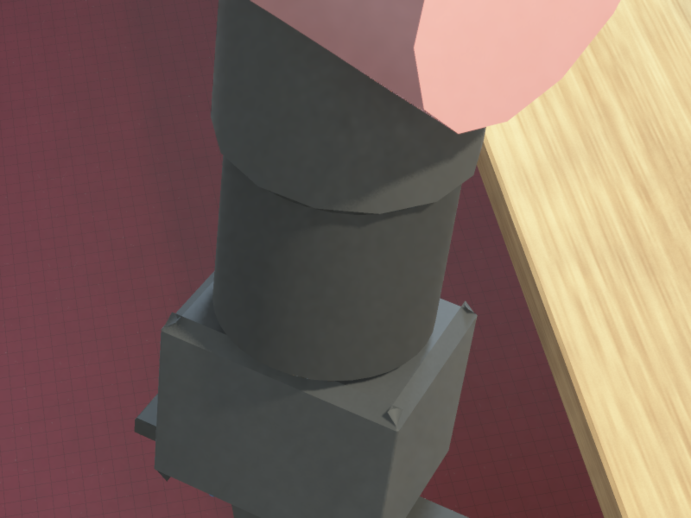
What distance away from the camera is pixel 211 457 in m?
0.43

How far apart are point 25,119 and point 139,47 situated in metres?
0.20

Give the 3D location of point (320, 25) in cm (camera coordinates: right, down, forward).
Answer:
(-0.5, -4.6, 32.3)

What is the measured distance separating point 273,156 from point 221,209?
0.04 m

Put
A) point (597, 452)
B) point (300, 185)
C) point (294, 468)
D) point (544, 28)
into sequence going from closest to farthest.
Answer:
point (544, 28) < point (300, 185) < point (294, 468) < point (597, 452)

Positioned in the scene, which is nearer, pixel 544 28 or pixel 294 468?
pixel 544 28

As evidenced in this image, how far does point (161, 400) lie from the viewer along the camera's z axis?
16.95 inches

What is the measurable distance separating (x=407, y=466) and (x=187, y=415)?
0.192ft

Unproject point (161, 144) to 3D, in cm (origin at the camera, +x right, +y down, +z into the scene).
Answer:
(-24.6, -15.3, 220.9)

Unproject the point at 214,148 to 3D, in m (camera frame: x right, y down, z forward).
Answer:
(-0.174, -0.148, 2.205)

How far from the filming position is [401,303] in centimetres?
38.9

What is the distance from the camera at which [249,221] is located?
37.9 cm

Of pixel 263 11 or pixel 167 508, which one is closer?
pixel 263 11

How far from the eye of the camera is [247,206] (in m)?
0.38

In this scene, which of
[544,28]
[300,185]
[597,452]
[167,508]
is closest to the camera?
[544,28]

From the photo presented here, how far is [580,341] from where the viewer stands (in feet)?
2.69

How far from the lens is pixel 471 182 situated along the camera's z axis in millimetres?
2166

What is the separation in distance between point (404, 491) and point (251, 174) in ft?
0.35

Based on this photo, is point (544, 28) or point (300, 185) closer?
point (544, 28)

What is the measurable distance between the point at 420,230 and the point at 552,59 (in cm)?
5.3

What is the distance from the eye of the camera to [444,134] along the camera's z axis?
0.36 metres

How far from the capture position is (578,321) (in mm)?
827

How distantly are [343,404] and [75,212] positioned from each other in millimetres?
1761
